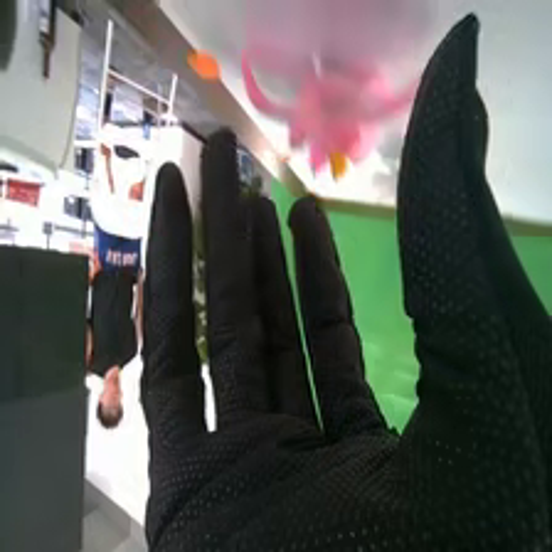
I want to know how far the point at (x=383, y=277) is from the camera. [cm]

113.1

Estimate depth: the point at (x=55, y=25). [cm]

157.0

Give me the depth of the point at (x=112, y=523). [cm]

290.5

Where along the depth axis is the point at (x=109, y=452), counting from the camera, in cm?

306.6

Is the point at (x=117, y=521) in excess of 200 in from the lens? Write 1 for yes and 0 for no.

0

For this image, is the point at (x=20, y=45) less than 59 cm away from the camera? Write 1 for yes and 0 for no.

0

